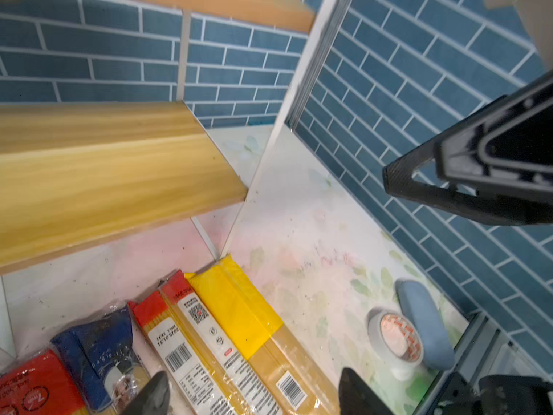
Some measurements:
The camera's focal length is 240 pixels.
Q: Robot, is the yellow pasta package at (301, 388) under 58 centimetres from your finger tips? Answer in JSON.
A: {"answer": true}
